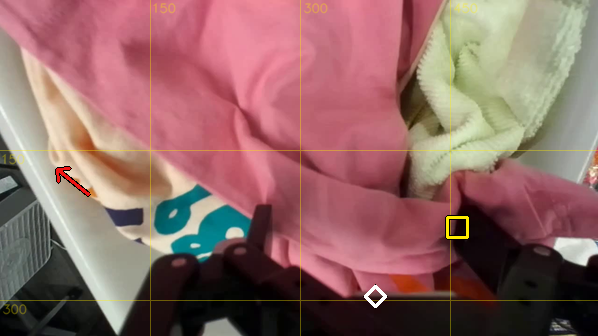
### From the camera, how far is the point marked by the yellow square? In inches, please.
6 in

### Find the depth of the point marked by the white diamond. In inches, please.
4 in

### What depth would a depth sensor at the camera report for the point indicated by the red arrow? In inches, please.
8 in

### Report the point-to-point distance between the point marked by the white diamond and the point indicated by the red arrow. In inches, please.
7 in

